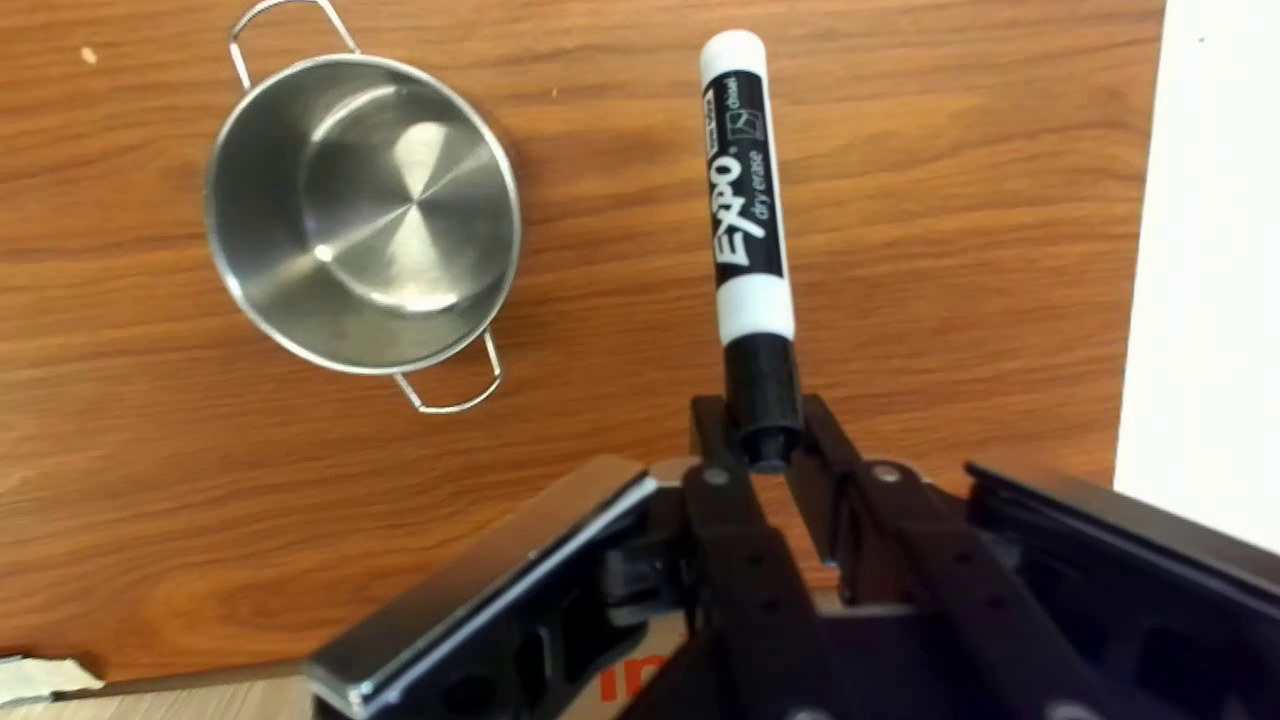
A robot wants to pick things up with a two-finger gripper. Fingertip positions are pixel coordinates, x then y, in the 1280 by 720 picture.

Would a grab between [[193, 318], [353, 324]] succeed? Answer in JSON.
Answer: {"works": false, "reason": "finger_hits_object"}

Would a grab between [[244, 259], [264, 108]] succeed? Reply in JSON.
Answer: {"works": false, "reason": "finger_hits_object"}

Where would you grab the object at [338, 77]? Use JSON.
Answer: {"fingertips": [[289, 43], [338, 125]]}

